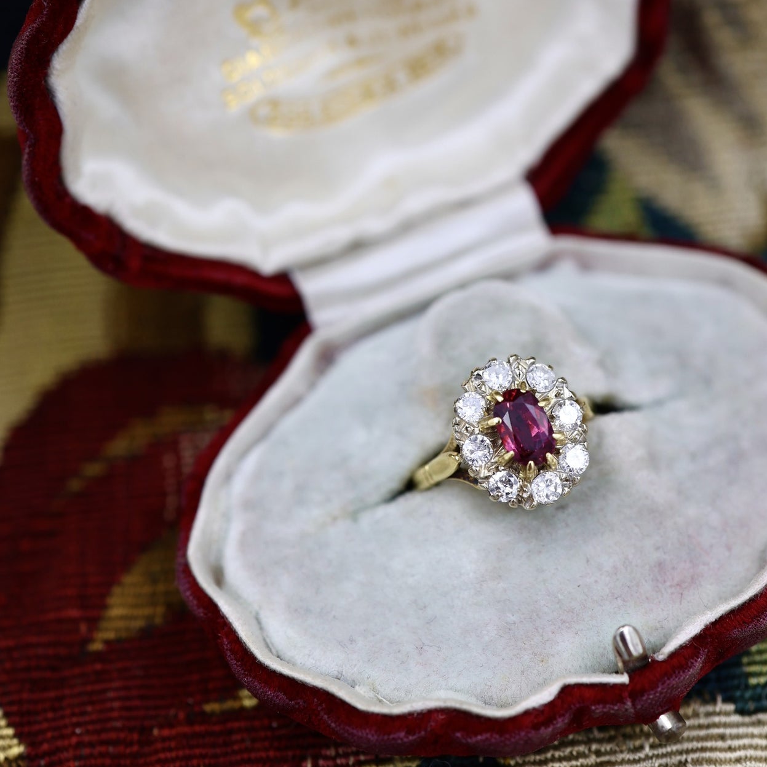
Q: Please report the distance between the lens and the ring at (513, 435). Measure in cm. No need to be exact. Just the number.
A: 11
Q: camera distance: the spot at pixel (181, 162) less than the metal clasp at (631, 664)? (Y/N)
A: N.
Q: Estimate the camera's range to the red gemstone at (524, 428). Measure in cm. No need to be exact. Just the number.
A: 11
